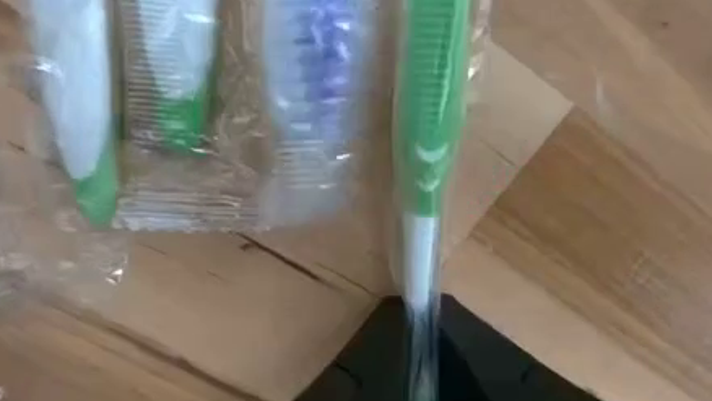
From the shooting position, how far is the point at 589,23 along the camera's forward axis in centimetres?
8.6

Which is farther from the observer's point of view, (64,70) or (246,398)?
(246,398)

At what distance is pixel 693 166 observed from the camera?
0.092 meters

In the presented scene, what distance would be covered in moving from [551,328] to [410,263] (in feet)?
0.105

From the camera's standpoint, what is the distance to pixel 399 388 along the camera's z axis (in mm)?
65

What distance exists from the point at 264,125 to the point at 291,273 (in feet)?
0.094

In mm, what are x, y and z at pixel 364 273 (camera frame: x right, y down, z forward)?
(2, 14, 101)

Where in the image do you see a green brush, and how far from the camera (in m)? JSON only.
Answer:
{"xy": [423, 125], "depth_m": 0.092}

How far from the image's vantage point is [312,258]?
10.0cm

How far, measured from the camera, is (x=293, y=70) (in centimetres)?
9.0

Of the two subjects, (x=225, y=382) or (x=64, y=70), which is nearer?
(x=64, y=70)

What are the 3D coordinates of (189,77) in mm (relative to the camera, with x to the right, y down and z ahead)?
(-28, -21, 90)

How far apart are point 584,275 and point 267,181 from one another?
2.46 inches

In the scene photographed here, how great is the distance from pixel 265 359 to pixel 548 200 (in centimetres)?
6.4

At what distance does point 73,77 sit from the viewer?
0.088 metres

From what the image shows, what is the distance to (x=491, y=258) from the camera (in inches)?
3.88

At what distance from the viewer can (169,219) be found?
0.099 meters
